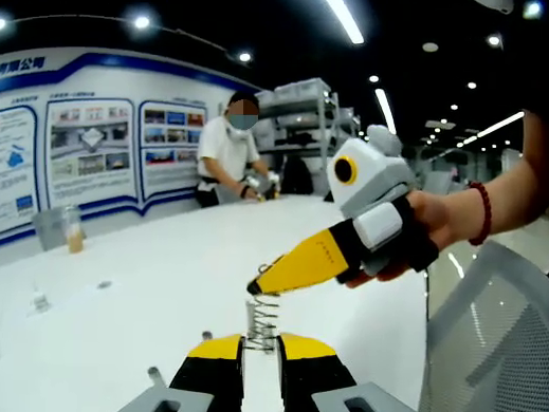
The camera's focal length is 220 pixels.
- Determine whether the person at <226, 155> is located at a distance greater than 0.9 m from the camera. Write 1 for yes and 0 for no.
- 1
